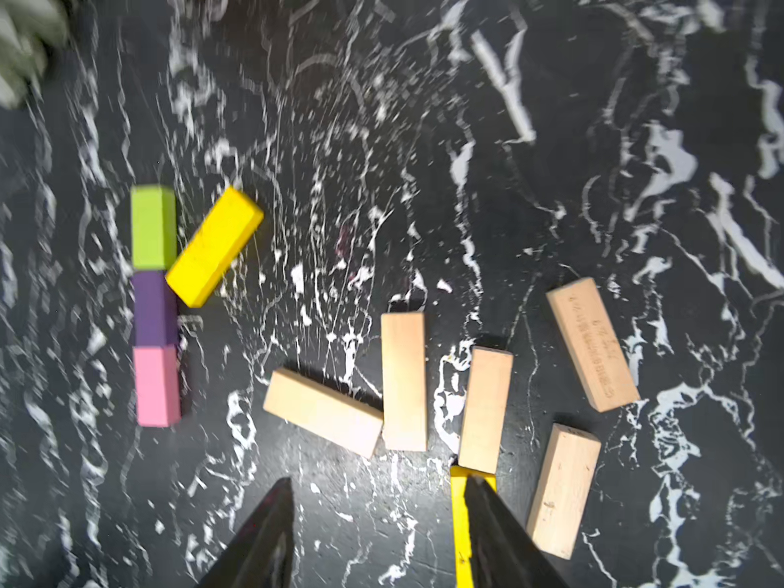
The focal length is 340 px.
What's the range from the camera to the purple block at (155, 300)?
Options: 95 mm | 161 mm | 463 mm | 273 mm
273 mm
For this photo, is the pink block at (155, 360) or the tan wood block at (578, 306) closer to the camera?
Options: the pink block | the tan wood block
the tan wood block
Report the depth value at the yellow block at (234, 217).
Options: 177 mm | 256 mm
256 mm
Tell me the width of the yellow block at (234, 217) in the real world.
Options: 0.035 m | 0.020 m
0.035 m
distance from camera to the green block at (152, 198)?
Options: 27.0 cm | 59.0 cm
27.0 cm
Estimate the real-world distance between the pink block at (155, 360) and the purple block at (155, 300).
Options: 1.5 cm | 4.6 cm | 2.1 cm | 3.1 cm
4.6 cm
